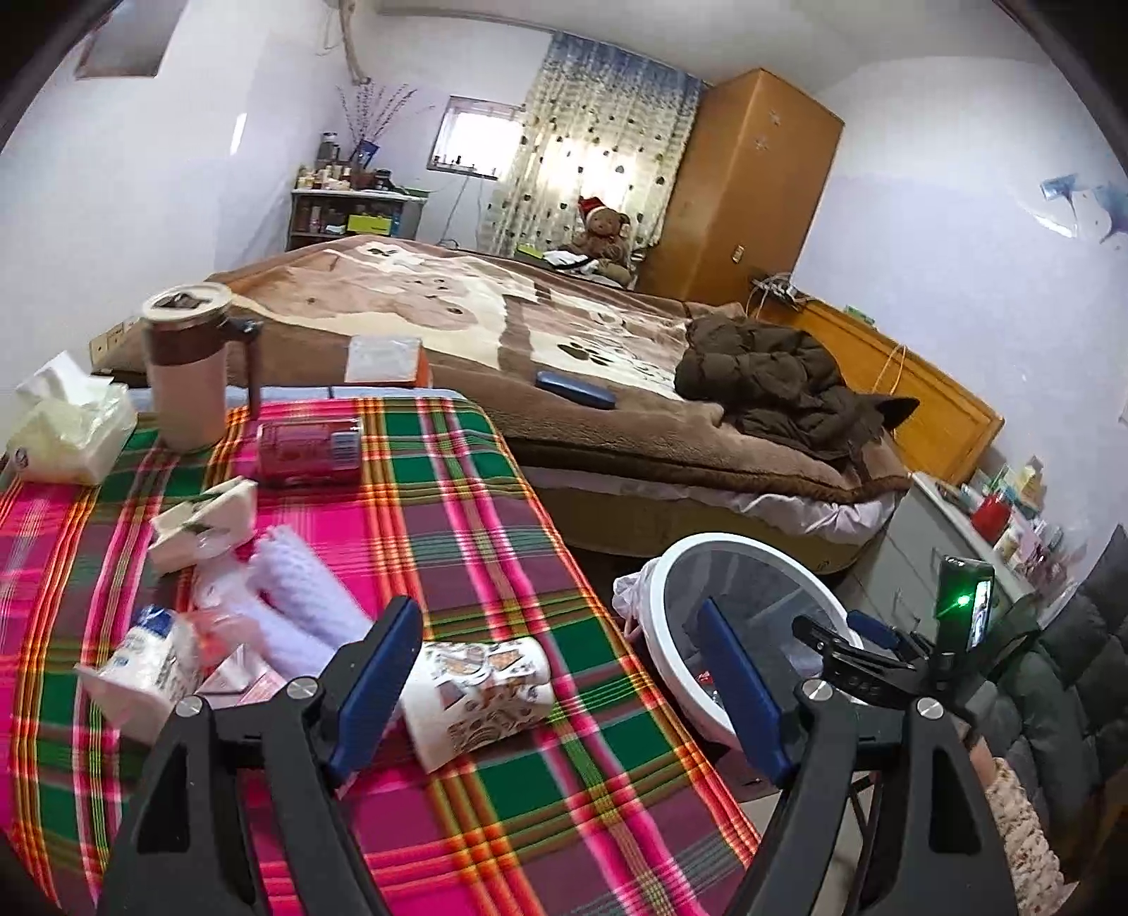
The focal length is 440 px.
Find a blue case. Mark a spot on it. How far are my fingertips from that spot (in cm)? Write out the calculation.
Where the fingertips would meet: at (556, 602), depth ≈ 13.1 cm
Blue case: at (575, 388), depth ≈ 75.6 cm
Forward = object depth − fingertip depth = 75.6 − 13.1 = 62.5 cm
Right of the fingertips ≈ 3.2 cm
Down from the fingertips ≈ -21.2 cm
Distance = √(forward² + right² + down²) = √(62.5² + 3.2² + (-21.2)²) = 66.1 cm
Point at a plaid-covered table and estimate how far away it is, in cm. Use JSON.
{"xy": [438, 508], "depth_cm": 33.5}
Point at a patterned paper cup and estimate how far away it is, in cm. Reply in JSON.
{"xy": [480, 691], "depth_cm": 19.0}
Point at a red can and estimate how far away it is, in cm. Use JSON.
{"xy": [307, 452], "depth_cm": 28.4}
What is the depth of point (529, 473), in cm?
64.5
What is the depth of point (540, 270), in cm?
170.7
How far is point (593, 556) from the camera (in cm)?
77.8
